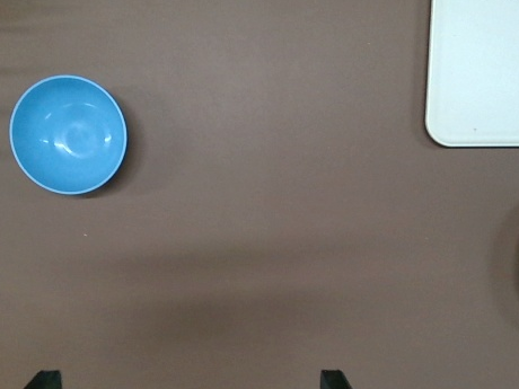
The blue bowl at (67, 124): how wide?
=> 129 mm
What's the depth to the blue bowl at (67, 124)?
=> 528 mm
